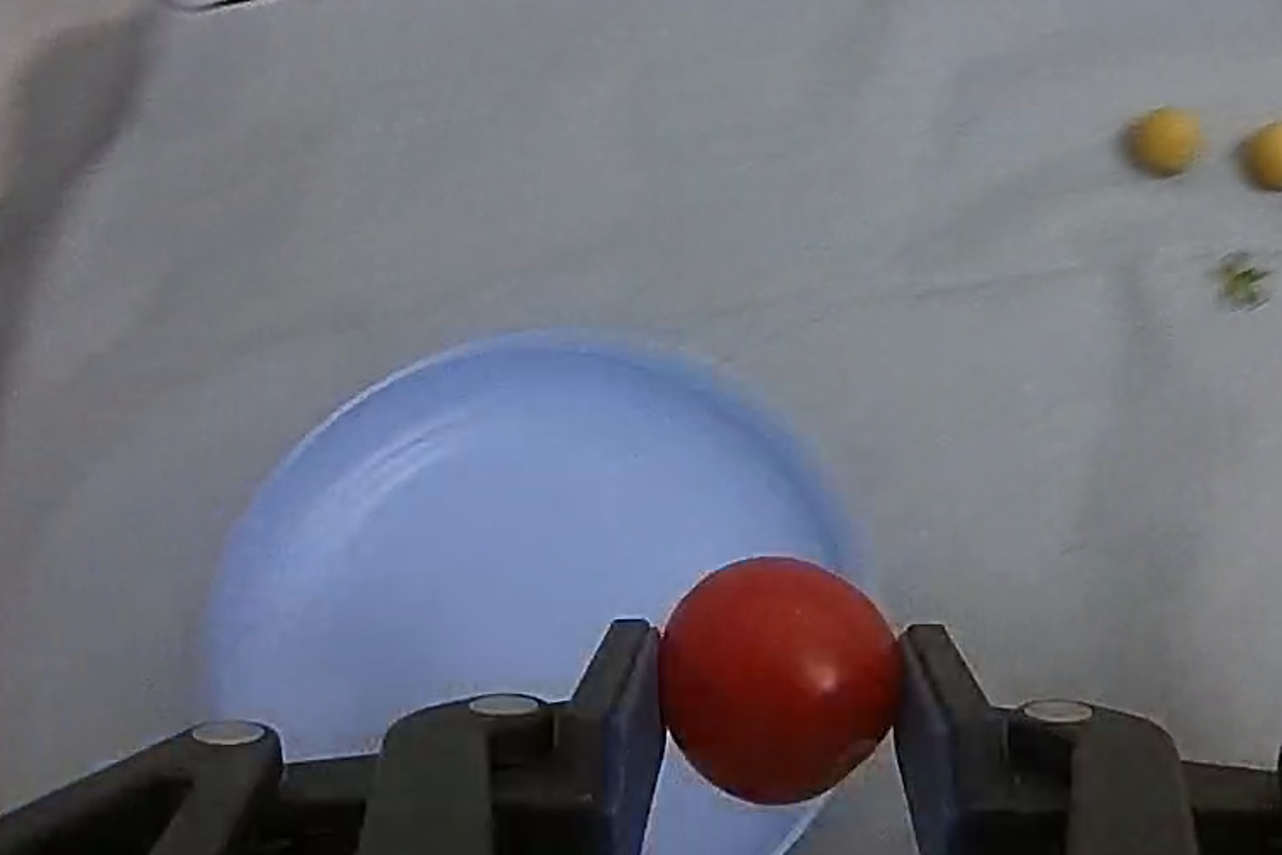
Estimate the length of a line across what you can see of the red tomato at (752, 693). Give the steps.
Real size ~ 2.7 cm
Endpoints: (681, 747), (871, 604)
Size in pixels = sqrt((871 - 681)**2 + (747 - 604)**2) = 238 px
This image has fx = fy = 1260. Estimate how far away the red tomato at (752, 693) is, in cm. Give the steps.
Distance from the camera = focal length * real size / size in pixels = 1260 * 2.7 / 238 = 14.3 cm
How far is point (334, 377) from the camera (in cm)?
41.8
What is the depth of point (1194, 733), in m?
0.35
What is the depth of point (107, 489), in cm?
38.5
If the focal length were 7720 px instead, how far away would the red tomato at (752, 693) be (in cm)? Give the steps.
Distance from the camera = focal length * real size / size in pixels = 7720 * 2.7 / 238 = 87.6 cm
